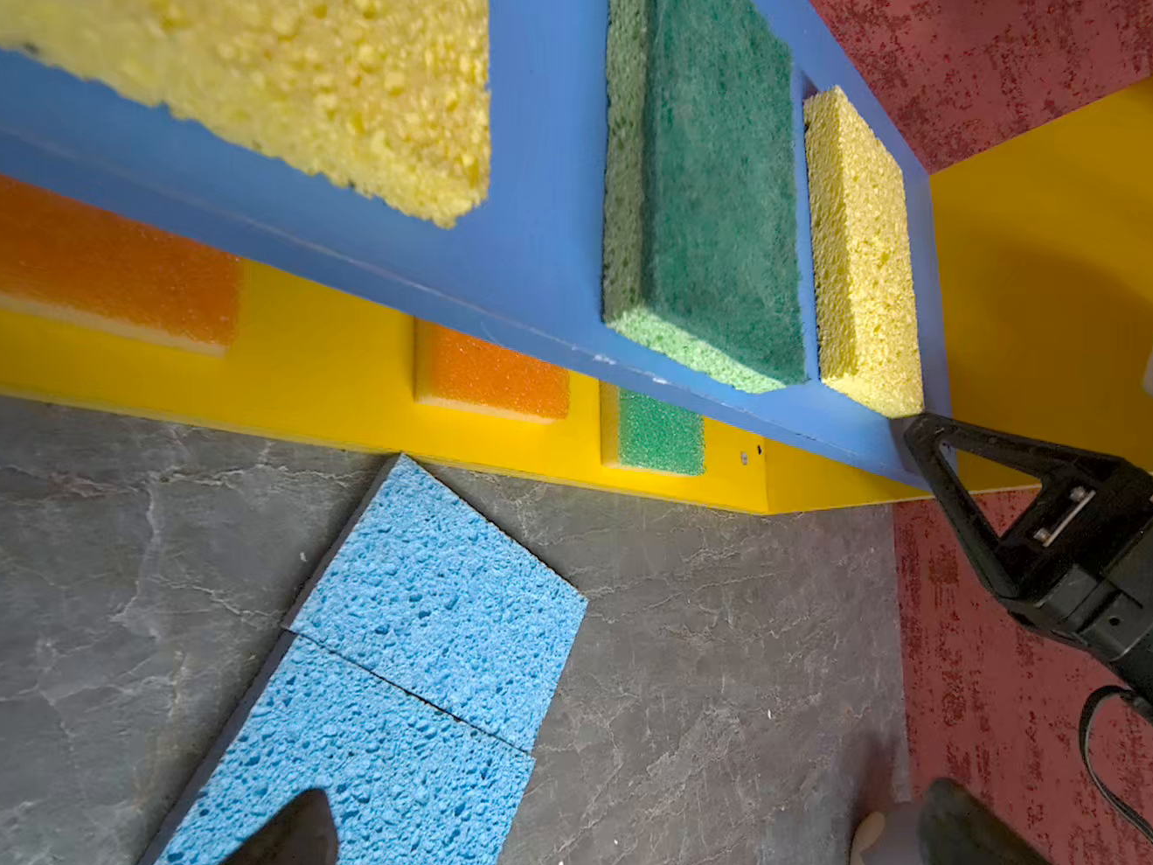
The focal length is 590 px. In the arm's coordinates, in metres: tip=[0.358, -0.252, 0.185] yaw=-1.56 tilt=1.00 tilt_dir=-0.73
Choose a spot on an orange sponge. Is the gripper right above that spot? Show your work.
Orange sponge: pixel (14, 247)
Going straight down, the gripper lands at: (281, 713)
Offset right in the picture: about -0.082 m
Offset up in the picture: about 0.119 m
Picture right, in the arm's axes = (cos(yaw), sin(yaw)) = (cos(-1.56), sin(-1.56)) = (0.011, -1.000)
Picture up, in the arm's axes = (-sin(yaw), cos(yaw)) = (1.000, 0.011)
Move = offset right * picture right + offset up * picture up = -0.082 * (0.011, -1.000) + 0.119 * (1.000, 0.011) = (0.118, 0.083) m
Target = tip + move = (0.358, -0.252) + (0.118, 0.083) = (0.476, -0.169) m
Distance to move = sqrt(0.118^2 + 0.083^2) = 0.144 m
Lined up (within 0.02 m)? 0.144 >= 0.02, so no
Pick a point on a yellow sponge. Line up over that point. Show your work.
Yellow sponge: pixel (858, 207)
Going straight down, the gripper lands at: (281, 713)
Offset right in the picture: about 0.153 m
Offset up in the picture: about 0.185 m
Picture right, in the arm's axes = (cos(yaw), sin(yaw)) = (cos(-1.56), sin(-1.56)) = (0.011, -1.000)
Picture up, in the arm's axes = (-sin(yaw), cos(yaw)) = (1.000, 0.011)
Move = offset right * picture right + offset up * picture up = 0.153 * (0.011, -1.000) + 0.185 * (1.000, 0.011) = (0.187, -0.151) m
Target = tip + move = (0.358, -0.252) + (0.187, -0.151) = (0.545, -0.403) m
Distance to move = sqrt(0.187^2 + (-0.151)^2) = 0.240 m
Already lined up (within 0.02 m)? 0.240 >= 0.02, so no
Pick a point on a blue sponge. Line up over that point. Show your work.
Blue sponge: pixel (434, 601)
Going straight down, the gripper lands at: (281, 713)
Offset right in the picture: about 0.054 m
Offset up in the picture: about 0.035 m
Picture right, in the arm's axes = (cos(yaw), sin(yaw)) = (cos(-1.56), sin(-1.56)) = (0.011, -1.000)
Picture up, in the arm's axes = (-sin(yaw), cos(yaw)) = (1.000, 0.011)
Move = offset right * picture right + offset up * picture up = 0.054 * (0.011, -1.000) + 0.035 * (1.000, 0.011) = (0.036, -0.054) m
Target = tip + move = (0.358, -0.252) + (0.036, -0.054) = (0.394, -0.306) m
Distance to move = sqrt(0.036^2 + (-0.054)^2) = 0.065 m
Already lined up (within 0.02 m)? 0.065 >= 0.02, so no
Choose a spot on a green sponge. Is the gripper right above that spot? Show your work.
Green sponge: pixel (701, 182)
Going straight down, the gripper lands at: (281, 713)
Offset right in the picture: about 0.039 m
Offset up in the picture: about 0.135 m
Picture right, in the arm's axes = (cos(yaw), sin(yaw)) = (cos(-1.56), sin(-1.56)) = (0.011, -1.000)
Picture up, in the arm's axes = (-sin(yaw), cos(yaw)) = (1.000, 0.011)
Move = offset right * picture right + offset up * picture up = 0.039 * (0.011, -1.000) + 0.135 * (1.000, 0.011) = (0.135, -0.038) m
Target = tip + move = (0.358, -0.252) + (0.135, -0.038) = (0.493, -0.290) m
Distance to move = sqrt(0.135^2 + (-0.038)^2) = 0.140 m
Lined up (within 0.02 m)? 0.140 >= 0.02, so no
